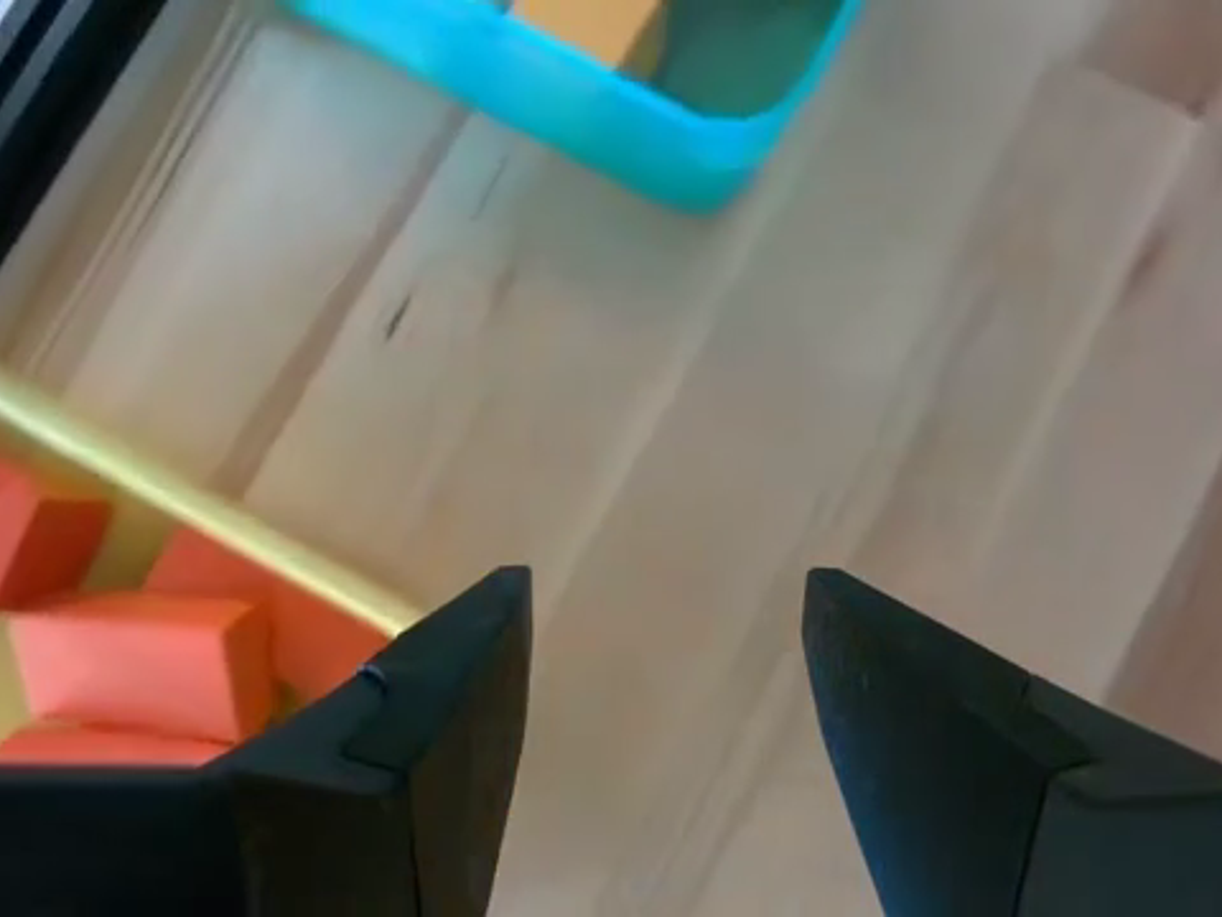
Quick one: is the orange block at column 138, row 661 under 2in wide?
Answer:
Yes
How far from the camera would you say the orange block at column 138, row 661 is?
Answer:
~7in
